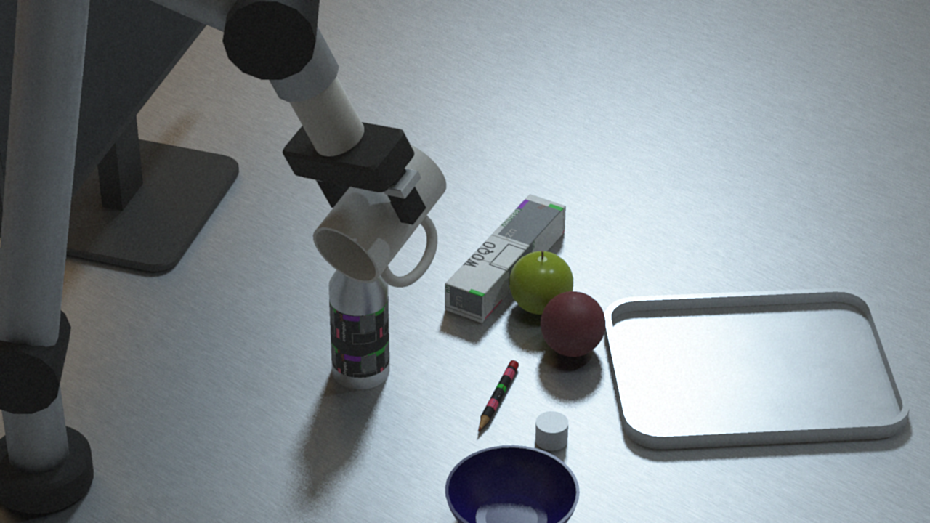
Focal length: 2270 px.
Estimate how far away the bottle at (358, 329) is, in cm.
227.0
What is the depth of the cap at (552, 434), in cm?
227.0
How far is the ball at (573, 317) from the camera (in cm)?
227.0
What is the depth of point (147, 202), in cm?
251.6
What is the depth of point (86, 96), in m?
2.328
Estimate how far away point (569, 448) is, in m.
2.210
